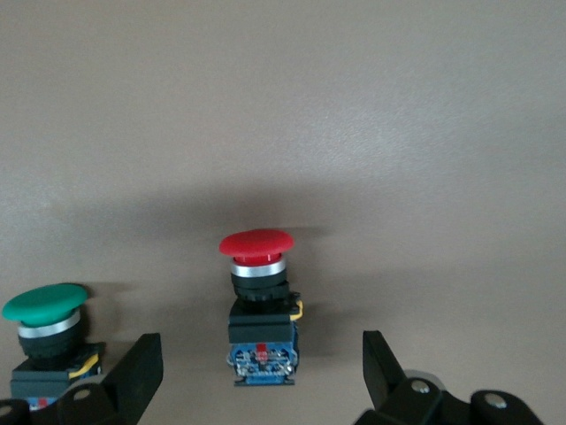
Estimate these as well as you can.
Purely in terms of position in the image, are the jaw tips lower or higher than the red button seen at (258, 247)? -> Lower
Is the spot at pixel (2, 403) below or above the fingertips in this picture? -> Below
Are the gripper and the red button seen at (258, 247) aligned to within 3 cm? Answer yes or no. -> No
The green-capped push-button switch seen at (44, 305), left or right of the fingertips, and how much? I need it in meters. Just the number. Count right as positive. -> -0.121
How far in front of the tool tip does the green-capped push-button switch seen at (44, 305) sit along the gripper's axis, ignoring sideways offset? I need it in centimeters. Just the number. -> 2.4
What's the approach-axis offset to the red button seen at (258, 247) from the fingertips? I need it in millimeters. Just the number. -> 19
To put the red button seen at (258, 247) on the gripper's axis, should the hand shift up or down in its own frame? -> up
